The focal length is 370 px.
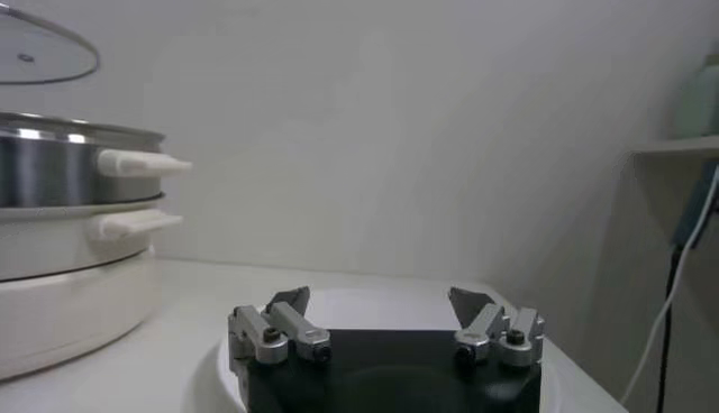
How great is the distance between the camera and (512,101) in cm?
68.1

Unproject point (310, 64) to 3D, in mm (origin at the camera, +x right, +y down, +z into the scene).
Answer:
(-95, -258, 660)

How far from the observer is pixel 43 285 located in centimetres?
30.8

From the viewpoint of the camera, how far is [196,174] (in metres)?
0.68

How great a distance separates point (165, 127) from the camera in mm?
667

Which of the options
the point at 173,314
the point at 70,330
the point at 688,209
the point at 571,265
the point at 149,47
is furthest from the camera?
the point at 571,265

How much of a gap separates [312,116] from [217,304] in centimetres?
36.0

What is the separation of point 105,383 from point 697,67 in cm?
101.8

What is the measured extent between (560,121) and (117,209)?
71.5cm

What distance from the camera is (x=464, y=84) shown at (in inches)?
26.53

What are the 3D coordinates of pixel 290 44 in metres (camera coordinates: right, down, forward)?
(-0.131, -0.292, 0.654)

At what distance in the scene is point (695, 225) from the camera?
0.52 meters

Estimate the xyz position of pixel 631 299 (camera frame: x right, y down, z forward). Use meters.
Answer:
(0.550, 0.186, 0.748)

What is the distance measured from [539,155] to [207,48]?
64.3 centimetres

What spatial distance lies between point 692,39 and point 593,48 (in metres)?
0.19

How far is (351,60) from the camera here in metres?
0.66

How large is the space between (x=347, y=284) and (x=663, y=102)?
687 millimetres

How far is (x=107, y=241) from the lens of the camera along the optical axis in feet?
1.15

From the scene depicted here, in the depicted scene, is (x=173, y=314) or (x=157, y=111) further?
(x=157, y=111)

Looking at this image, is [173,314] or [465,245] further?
[465,245]

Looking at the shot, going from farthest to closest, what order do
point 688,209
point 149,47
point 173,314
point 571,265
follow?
point 571,265 → point 149,47 → point 688,209 → point 173,314

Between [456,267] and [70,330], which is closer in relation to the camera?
[70,330]

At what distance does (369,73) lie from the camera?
66.5 cm
